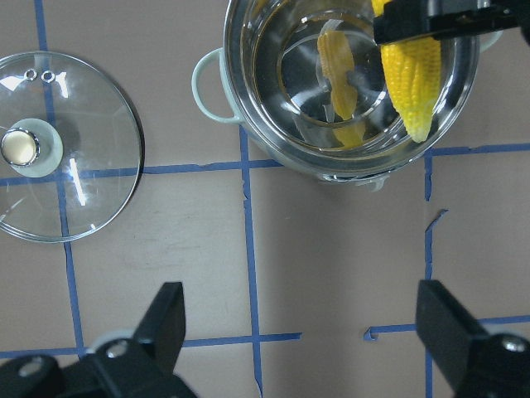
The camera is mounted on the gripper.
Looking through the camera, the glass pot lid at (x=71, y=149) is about 49.4 cm away.
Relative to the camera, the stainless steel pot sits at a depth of 45.0 cm.
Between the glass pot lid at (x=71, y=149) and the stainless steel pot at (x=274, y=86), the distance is 27.1 cm.
